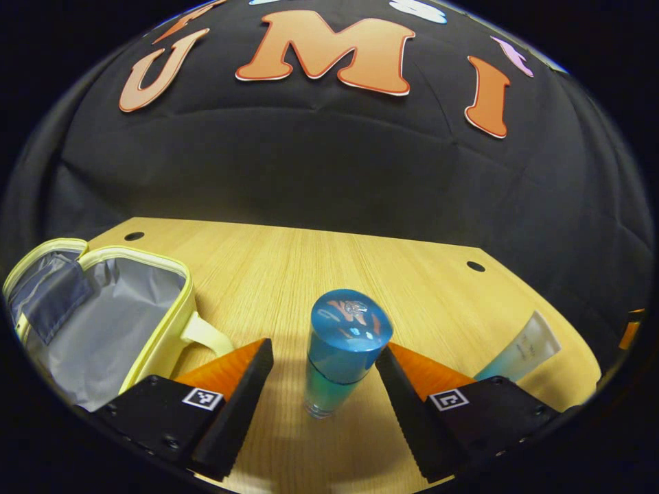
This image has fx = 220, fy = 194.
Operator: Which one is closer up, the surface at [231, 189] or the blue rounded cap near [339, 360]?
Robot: The closer one is the blue rounded cap near [339, 360].
